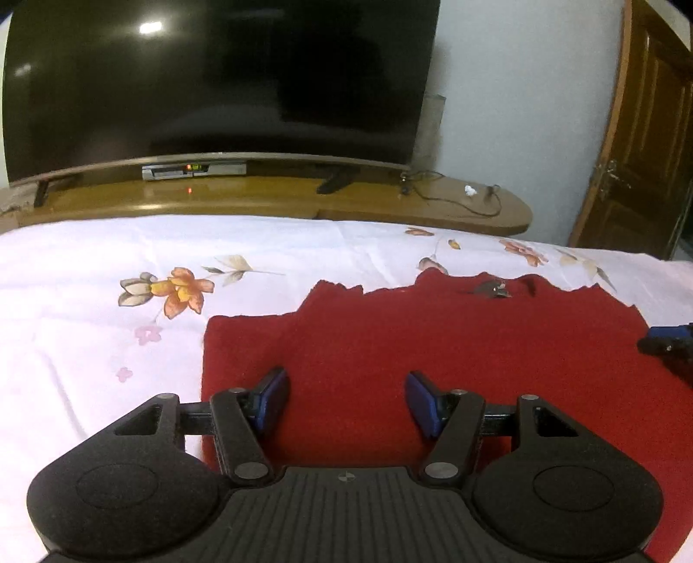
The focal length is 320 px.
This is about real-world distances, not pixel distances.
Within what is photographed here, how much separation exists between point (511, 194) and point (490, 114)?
30.1 cm

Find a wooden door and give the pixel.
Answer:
[641, 142]

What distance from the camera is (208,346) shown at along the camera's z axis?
6.27 inches

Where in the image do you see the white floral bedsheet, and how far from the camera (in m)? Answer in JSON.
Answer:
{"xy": [86, 303], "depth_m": 0.175}

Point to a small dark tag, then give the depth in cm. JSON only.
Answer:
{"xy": [492, 290], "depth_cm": 26.6}

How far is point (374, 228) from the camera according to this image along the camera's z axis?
13.60 inches

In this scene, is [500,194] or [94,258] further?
[500,194]

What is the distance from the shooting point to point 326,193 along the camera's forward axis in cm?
68.7

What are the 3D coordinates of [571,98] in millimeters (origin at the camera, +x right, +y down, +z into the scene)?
(908, -812, 896)

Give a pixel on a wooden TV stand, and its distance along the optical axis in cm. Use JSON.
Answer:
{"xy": [303, 203], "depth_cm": 63.0}

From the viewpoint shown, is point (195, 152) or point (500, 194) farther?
point (500, 194)

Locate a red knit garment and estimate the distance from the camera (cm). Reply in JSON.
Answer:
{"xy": [433, 342], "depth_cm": 17.5}

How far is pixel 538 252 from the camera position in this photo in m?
0.38

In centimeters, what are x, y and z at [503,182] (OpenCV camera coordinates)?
(60.4, -45.2, 110.7)

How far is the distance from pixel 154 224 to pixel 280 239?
0.442 feet

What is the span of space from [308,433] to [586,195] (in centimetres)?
158.7

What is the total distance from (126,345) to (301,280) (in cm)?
13.2

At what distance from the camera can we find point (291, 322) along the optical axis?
17.1 centimetres

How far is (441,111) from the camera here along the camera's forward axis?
81.6 centimetres

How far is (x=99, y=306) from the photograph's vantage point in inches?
6.92

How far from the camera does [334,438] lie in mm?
125

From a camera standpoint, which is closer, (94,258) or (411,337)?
(411,337)

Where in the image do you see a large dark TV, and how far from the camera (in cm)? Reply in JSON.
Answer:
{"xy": [216, 86], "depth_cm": 56.7}
